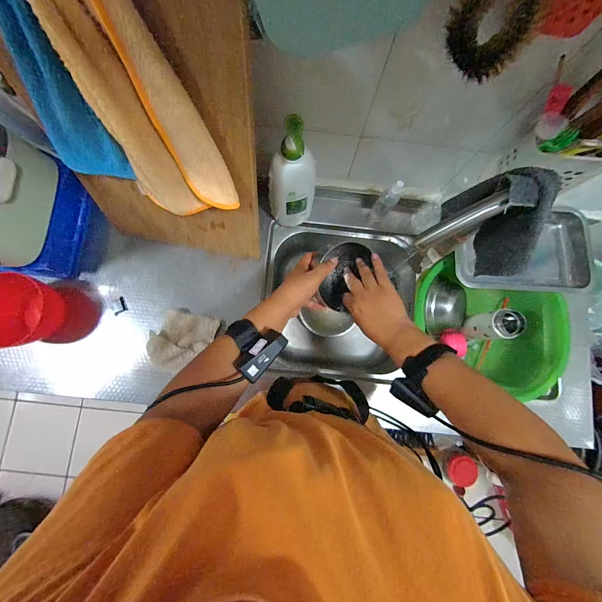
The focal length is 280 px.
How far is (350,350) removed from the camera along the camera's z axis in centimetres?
81.7

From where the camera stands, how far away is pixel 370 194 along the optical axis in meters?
0.660

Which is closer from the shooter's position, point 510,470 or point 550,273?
point 510,470

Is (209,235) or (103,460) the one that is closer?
(103,460)

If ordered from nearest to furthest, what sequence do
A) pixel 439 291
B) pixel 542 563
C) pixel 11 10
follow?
pixel 542 563
pixel 11 10
pixel 439 291

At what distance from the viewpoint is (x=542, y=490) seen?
26.5 centimetres

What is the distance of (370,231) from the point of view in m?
0.719

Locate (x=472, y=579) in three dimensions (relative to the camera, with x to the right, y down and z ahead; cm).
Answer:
(10.9, 17.7, 18.1)

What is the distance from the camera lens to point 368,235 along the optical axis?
724 mm

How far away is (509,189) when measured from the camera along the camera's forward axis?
32.1 centimetres

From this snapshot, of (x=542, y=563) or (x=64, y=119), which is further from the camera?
(x=64, y=119)

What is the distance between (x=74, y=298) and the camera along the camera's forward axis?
25.07 inches

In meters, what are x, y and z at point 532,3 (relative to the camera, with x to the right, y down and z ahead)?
(0.217, -0.278, 0.266)

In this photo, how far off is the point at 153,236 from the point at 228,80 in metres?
0.403

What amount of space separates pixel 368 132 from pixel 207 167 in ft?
0.954

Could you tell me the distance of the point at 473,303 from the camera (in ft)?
2.749

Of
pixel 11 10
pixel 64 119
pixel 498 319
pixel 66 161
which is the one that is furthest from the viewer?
pixel 498 319

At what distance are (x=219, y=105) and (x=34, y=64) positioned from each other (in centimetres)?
20.7

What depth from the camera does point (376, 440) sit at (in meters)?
0.307

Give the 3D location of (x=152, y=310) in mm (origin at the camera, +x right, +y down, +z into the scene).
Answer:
(-335, 21, 638)

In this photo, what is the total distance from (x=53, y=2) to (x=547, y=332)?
986 millimetres

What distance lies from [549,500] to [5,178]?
837 mm

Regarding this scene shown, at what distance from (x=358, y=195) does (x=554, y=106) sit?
36.7cm
